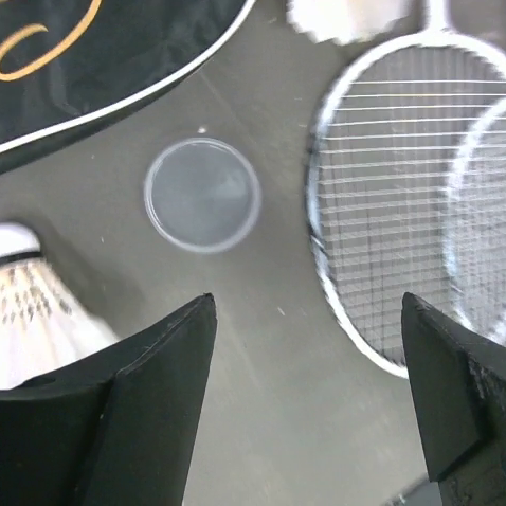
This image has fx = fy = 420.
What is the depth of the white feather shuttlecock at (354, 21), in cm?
25.5
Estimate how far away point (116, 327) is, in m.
0.240
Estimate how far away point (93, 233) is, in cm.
22.9
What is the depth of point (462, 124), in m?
0.301
